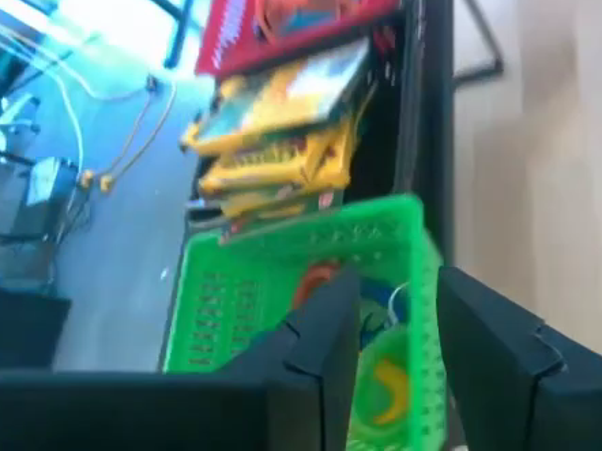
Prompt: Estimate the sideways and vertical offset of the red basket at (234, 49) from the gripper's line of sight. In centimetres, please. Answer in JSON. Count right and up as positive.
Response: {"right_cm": -9.9, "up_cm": 5.6}

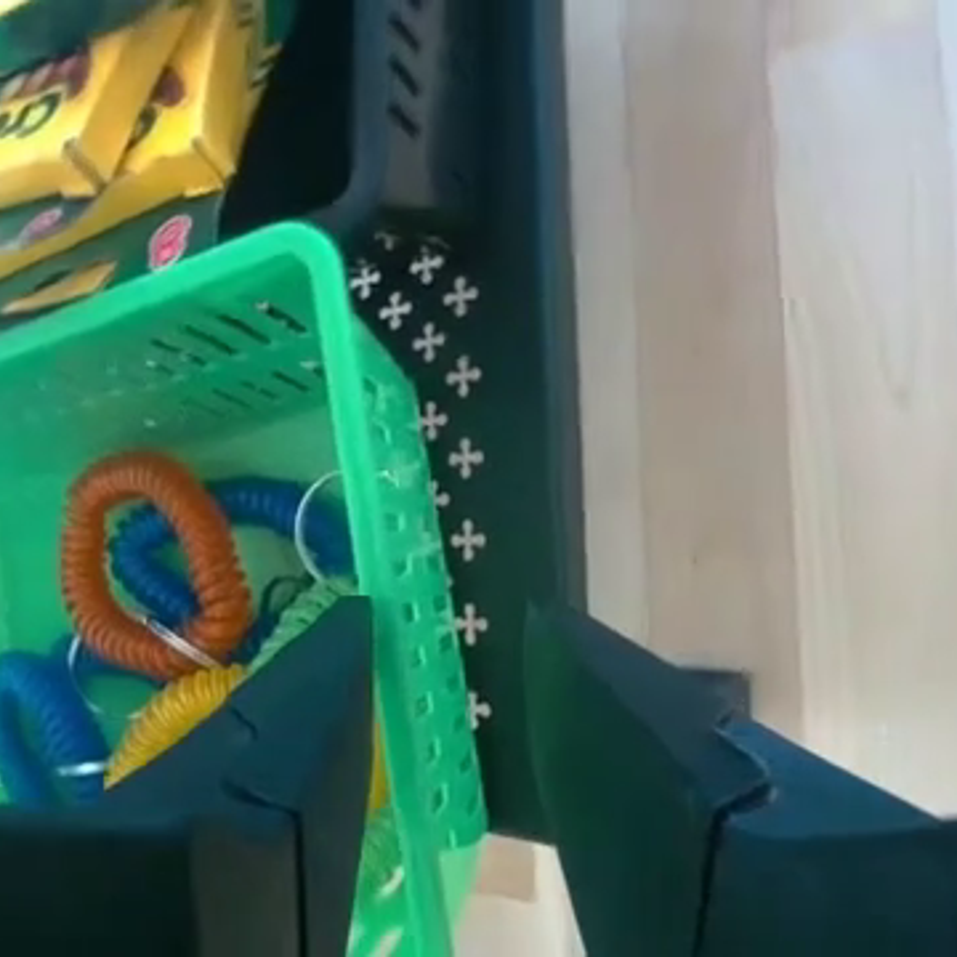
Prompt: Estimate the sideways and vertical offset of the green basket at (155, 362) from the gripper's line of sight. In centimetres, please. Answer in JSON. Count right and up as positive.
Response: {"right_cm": -4.6, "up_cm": 2.6}

